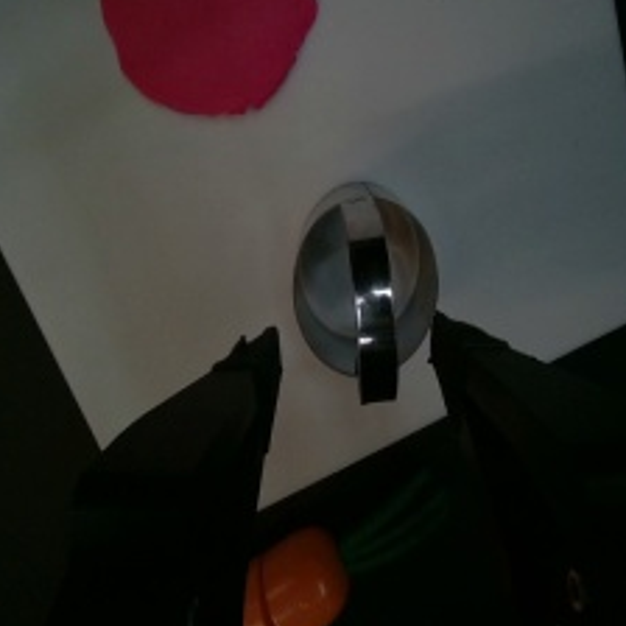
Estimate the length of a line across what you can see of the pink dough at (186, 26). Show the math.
Actual size ~ 7.5 cm
Edge pixels: (107, 26), (311, 26)
Size in pixels = 311 - 107 = 204 px
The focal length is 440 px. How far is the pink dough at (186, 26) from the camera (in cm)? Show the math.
Depth = focal length * actual size / size in pixels = 440 * 7.5 / 204 = 16.2 cm
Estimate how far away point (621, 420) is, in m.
0.080
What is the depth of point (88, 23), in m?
0.159
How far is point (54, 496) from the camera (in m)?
0.204
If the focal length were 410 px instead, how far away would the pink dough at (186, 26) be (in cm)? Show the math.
Depth = focal length * actual size / size in pixels = 410 * 7.5 / 204 = 15.1 cm
